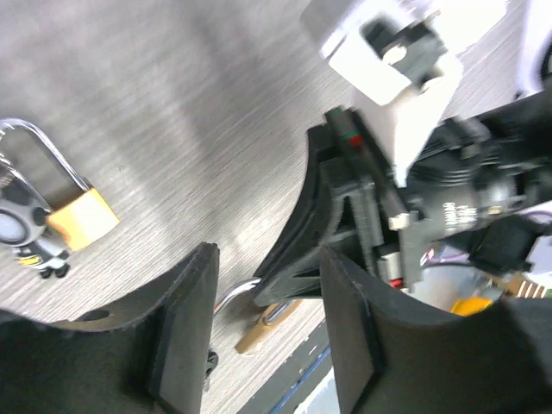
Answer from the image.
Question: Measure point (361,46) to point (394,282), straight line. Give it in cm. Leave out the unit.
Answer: 12.1

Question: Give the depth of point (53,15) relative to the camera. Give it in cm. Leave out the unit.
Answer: 15.7

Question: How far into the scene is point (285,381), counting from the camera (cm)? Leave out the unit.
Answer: 41.7

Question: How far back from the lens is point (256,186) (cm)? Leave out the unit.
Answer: 27.5

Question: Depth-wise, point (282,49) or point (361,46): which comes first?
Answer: point (361,46)

